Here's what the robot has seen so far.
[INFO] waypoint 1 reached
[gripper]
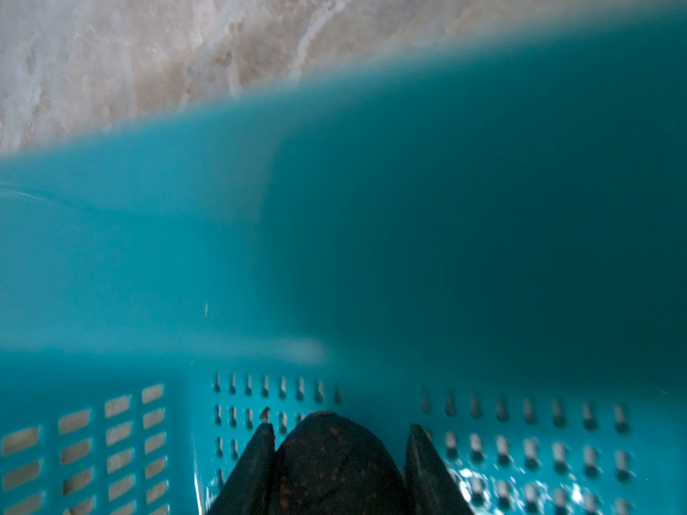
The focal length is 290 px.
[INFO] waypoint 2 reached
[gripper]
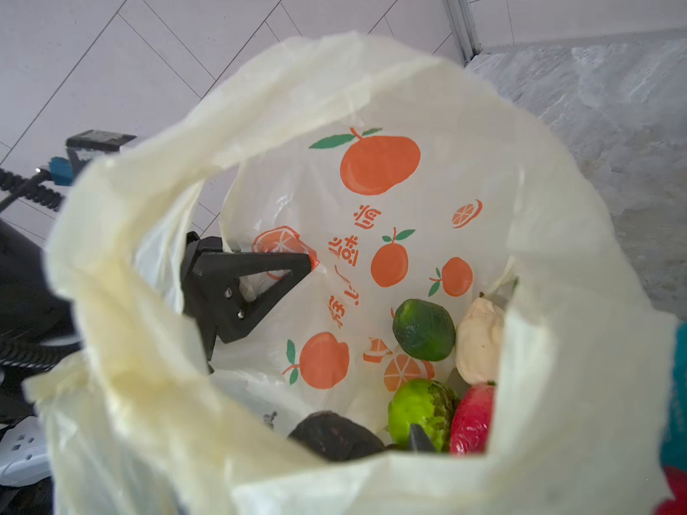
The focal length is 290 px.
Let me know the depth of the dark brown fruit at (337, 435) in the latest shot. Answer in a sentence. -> It's 8.2 cm away.
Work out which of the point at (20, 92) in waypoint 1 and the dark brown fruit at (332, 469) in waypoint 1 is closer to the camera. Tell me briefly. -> Looks like the dark brown fruit at (332, 469) in waypoint 1.
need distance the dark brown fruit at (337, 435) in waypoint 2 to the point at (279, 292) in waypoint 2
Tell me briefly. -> Roughly 15.1 cm.
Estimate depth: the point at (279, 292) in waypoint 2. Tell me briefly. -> Roughly 22.3 cm.
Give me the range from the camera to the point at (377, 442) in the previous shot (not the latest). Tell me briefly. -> Approximately 8.4 cm.
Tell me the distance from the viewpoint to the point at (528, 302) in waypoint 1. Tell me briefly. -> Somewhere near 9.9 cm.
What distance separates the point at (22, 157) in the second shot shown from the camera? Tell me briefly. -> Somewhere near 45.4 cm.
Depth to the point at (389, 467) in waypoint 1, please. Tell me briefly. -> Maybe 7.4 cm.
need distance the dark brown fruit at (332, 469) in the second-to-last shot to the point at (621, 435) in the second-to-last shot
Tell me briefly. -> Straight line: 9.7 cm.
